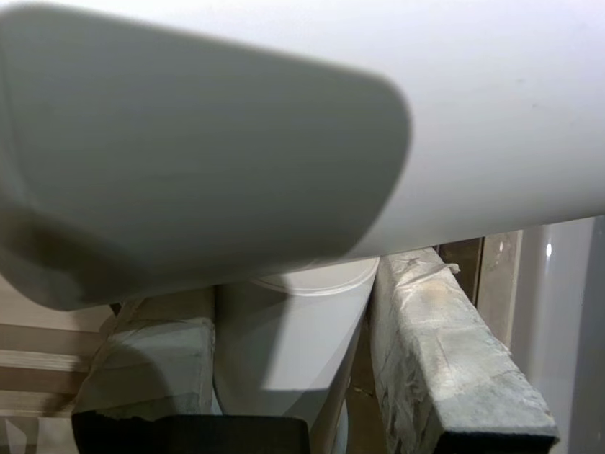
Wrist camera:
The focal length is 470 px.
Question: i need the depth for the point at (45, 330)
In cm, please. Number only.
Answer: 55.6

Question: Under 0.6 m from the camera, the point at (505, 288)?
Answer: Yes

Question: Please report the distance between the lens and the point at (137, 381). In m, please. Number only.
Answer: 0.072

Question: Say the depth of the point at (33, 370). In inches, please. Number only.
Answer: 18.7

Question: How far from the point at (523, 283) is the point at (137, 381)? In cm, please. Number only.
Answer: 46.1

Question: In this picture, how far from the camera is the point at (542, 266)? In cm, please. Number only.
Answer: 46.9

